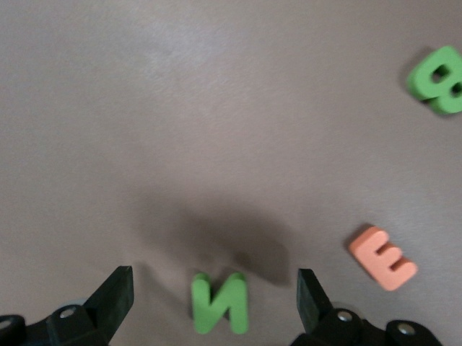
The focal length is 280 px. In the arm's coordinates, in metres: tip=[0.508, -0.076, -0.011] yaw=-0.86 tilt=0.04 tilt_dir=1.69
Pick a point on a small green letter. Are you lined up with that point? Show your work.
Small green letter: pixel (232, 295)
Where the gripper would land: (215, 281)
Error right in the picture ≈ 0.010 m
Error up in the picture ≈ -0.004 m
Picture right, in the arm's axes = (cos(yaw), sin(yaw)) = (cos(-0.86), sin(-0.86)) = (0.652, -0.758)
Picture up, in the arm's axes = (-sin(yaw), cos(yaw)) = (0.758, 0.652)
Move = error right * picture right + error up * picture up = 0.010 * (0.652, -0.758) + (-0.004) * (0.758, 0.652) = (0.003, -0.010) m
Goal = tip + move = (0.508, -0.076) + (0.003, -0.010) = (0.511, -0.086) m
Distance to move = sqrt(0.003^2 + (-0.010)^2) = 0.010 m
Lined up (within 0.02 m)? 0.010 < 0.02, so yes
